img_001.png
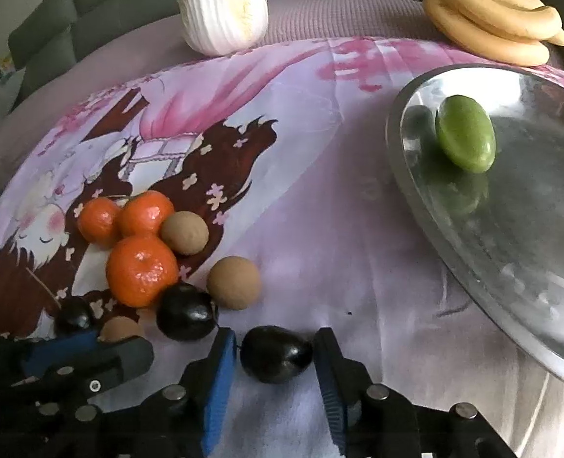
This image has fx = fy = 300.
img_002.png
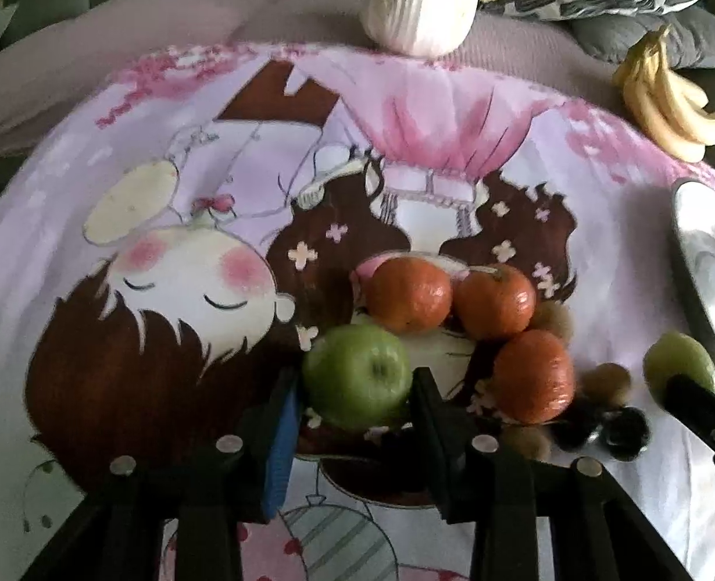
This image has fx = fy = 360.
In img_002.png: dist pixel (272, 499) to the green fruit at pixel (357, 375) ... 4.8 cm
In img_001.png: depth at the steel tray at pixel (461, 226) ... 13.5 cm
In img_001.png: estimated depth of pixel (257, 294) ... 13.9 cm
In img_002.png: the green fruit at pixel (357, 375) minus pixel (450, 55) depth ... -22.0 cm
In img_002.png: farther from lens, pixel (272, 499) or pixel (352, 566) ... pixel (352, 566)
